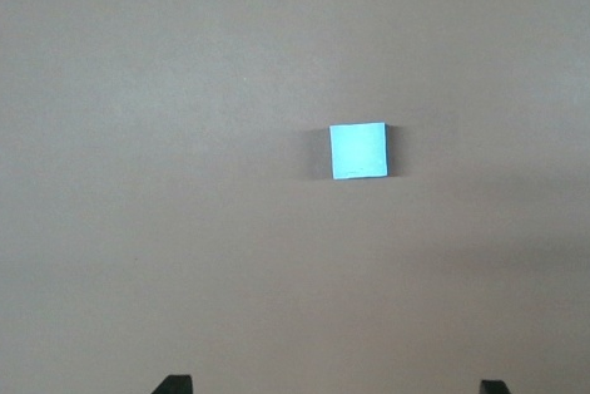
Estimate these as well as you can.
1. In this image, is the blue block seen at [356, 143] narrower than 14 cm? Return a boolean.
true
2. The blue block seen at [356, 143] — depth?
The camera is 53.9 cm from the blue block seen at [356, 143].
